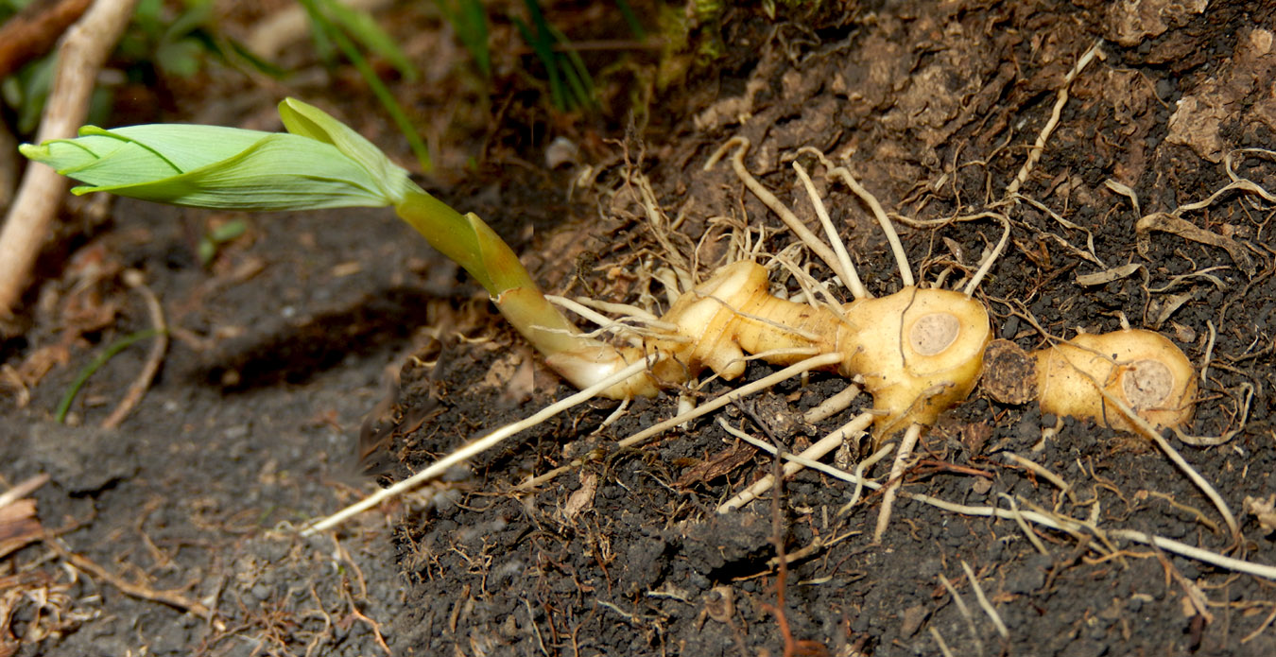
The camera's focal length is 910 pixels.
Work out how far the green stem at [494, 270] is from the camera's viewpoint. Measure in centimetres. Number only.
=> 14.4
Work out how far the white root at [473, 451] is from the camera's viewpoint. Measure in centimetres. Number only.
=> 14.1
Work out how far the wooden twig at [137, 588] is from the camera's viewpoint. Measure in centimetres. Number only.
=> 16.5
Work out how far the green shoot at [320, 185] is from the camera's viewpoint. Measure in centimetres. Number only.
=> 13.8
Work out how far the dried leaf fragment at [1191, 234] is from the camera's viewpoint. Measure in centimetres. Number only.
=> 14.0
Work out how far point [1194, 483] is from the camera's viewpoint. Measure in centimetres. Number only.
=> 12.8
